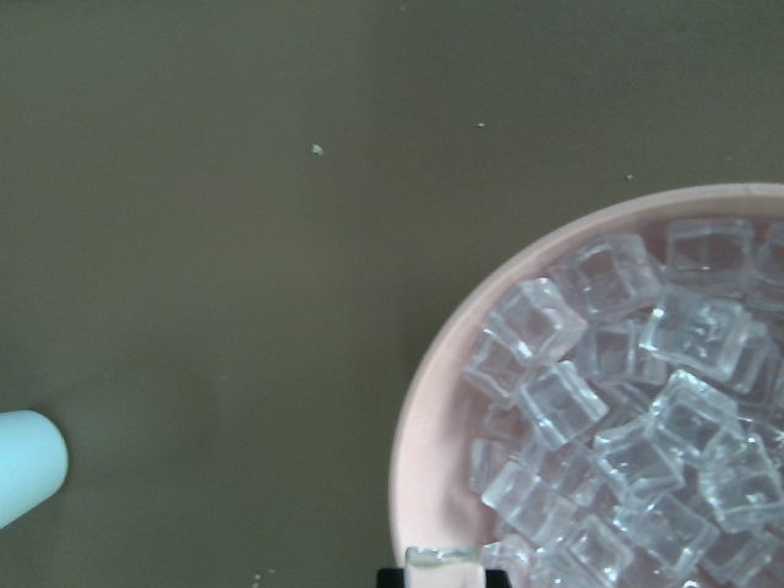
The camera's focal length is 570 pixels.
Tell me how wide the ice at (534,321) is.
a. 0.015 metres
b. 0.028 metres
b. 0.028 metres

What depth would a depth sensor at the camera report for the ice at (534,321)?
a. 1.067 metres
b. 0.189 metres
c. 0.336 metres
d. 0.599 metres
b. 0.189 metres

